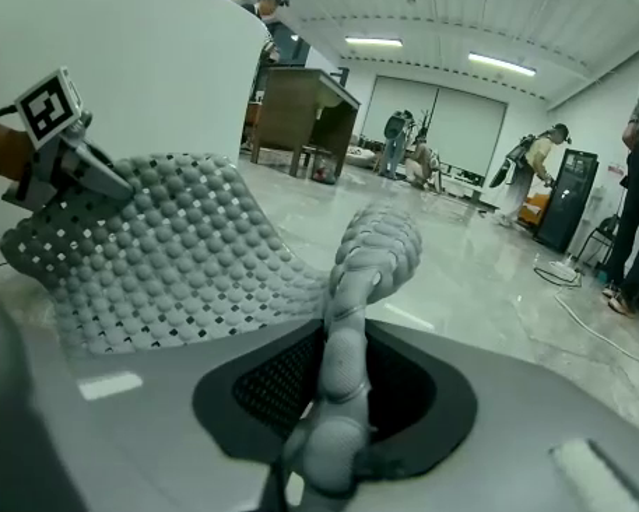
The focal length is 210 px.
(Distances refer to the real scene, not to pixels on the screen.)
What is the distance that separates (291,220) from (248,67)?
0.436 meters

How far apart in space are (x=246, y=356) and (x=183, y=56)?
0.521m

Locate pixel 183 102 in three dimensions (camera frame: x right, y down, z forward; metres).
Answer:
(-0.294, -0.303, 0.332)

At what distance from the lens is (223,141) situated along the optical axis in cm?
47.2

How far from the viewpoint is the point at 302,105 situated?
3.375ft

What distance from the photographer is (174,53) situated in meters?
0.251

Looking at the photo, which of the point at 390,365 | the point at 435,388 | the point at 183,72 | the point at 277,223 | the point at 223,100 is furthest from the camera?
the point at 277,223

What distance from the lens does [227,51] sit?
323mm

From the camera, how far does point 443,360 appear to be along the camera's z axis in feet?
0.221

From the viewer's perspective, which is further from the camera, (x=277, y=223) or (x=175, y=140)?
(x=277, y=223)

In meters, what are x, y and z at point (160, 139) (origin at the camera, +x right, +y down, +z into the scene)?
(-0.335, -0.223, 0.340)

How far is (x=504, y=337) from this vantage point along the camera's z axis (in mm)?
322

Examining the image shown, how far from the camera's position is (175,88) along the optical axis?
30.0 cm

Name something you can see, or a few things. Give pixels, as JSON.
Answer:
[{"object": "bath mat", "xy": [157, 252]}]

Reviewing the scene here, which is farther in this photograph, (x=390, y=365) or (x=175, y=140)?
(x=175, y=140)

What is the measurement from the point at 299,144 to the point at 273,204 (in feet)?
2.150

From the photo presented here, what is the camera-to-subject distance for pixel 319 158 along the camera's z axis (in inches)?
50.60

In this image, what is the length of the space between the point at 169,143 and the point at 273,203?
15.45 inches
